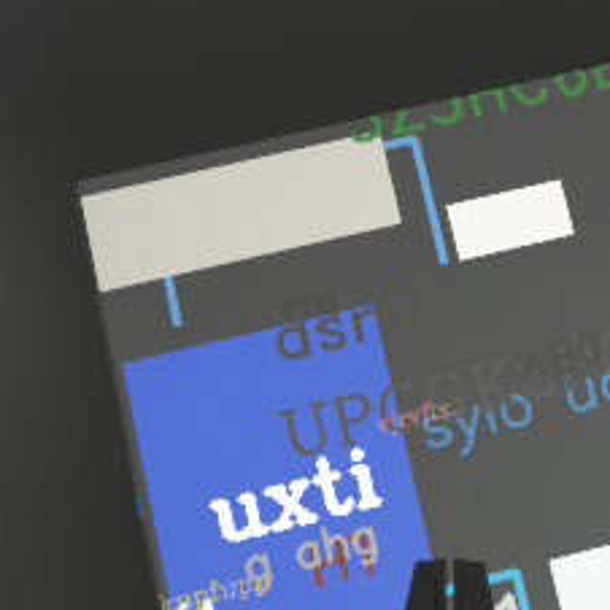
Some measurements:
**Of the two, point x=489, y=557 and point x=260, y=4, which is closest to the camera?**
point x=489, y=557

**depth check: point x=481, y=425 beyond point x=25, y=174?**
nope

**Which has the larger distance to the camera, point x=22, y=28 or point x=325, y=560?**
point x=22, y=28

**Point x=481, y=425 is how far from point x=489, y=557?**
2.1 centimeters

**Please tell me the depth of point x=22, y=1 as seen from the camera.**
19.8 centimeters

